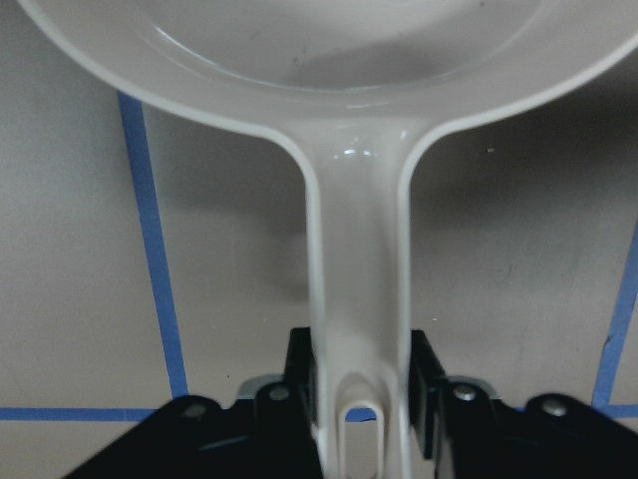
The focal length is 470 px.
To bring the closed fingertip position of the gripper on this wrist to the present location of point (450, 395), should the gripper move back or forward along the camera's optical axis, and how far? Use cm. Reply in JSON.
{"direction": "back", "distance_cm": 4.9}

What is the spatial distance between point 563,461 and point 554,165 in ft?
0.491

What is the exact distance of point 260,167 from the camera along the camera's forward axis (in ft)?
0.704

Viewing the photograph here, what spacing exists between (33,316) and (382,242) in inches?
7.92

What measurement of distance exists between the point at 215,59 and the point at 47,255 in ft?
0.435

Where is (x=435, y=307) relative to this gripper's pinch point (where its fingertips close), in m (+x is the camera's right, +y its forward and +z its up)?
(0.045, 0.082, 0.003)

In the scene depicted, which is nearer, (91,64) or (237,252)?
(91,64)

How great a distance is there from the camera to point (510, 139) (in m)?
0.208

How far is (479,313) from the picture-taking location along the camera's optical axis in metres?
0.243

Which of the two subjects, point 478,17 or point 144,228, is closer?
point 478,17

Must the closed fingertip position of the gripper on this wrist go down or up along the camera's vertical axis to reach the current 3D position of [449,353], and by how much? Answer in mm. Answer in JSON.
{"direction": "down", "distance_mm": 24}

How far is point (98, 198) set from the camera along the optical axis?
221 millimetres

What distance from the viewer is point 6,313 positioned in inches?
9.71

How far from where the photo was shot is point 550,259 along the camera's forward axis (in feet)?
0.756

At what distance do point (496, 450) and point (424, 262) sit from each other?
0.154 m

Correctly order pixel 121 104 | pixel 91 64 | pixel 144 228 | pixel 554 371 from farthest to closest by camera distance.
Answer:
1. pixel 554 371
2. pixel 144 228
3. pixel 121 104
4. pixel 91 64

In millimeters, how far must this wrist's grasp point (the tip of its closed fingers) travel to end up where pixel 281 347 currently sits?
102

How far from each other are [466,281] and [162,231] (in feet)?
0.501

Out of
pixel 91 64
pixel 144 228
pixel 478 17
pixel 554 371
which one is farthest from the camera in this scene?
pixel 554 371

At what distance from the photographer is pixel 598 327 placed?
0.245m

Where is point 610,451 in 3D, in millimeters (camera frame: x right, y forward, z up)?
(54, 88, -40)

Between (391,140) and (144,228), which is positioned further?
(144,228)

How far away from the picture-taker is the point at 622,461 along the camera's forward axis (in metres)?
0.086

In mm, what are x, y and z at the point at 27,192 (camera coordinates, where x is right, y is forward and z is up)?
(-142, 221, 22)

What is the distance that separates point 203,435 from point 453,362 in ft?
0.603

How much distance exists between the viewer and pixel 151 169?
0.707 feet

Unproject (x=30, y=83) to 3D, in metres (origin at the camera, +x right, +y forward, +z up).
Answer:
(-0.129, 0.202, 0.067)
